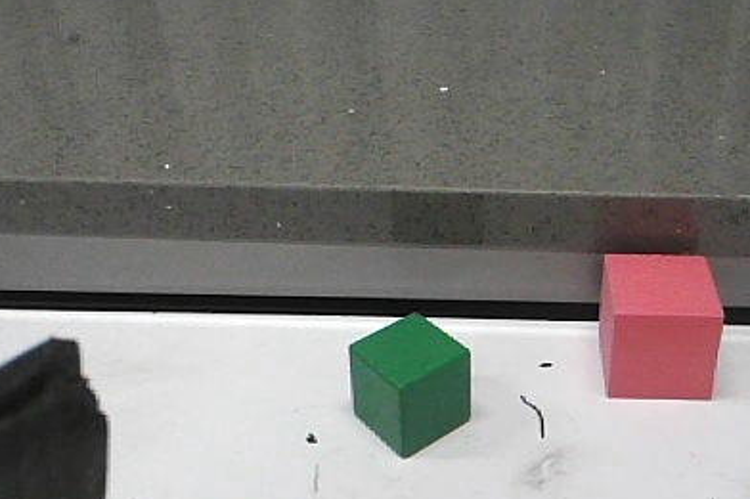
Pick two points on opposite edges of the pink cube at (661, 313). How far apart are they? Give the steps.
True size ≈ 8.1 cm
Endpoints: (659, 396), (663, 254)
Size in the image = √((663 - 659)² + (396 - 254)²) = 142 px
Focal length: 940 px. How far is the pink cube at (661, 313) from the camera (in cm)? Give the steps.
Distance from the camera = focal length × true size / size in the image = 940 × 8.1 / 142 = 53.6 cm
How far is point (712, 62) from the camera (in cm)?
72.8
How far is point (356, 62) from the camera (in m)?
0.73
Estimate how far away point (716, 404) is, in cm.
53.2
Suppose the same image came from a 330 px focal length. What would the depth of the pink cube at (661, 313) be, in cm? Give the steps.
Distance from the camera = focal length × true size / size in the image = 330 × 8.1 / 142 = 18.8 cm
